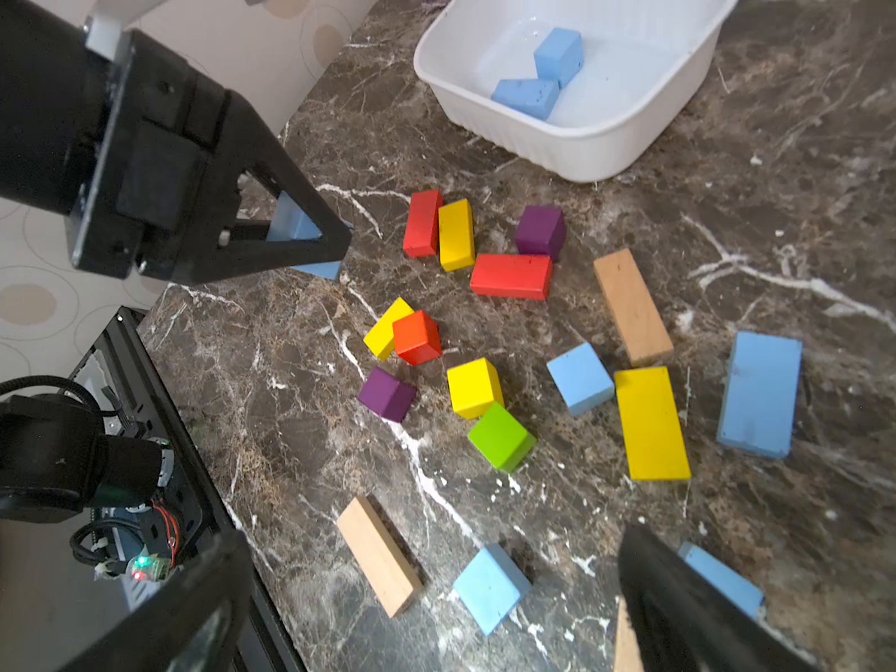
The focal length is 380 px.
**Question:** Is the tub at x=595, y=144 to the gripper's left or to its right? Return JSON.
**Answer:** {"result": "right"}

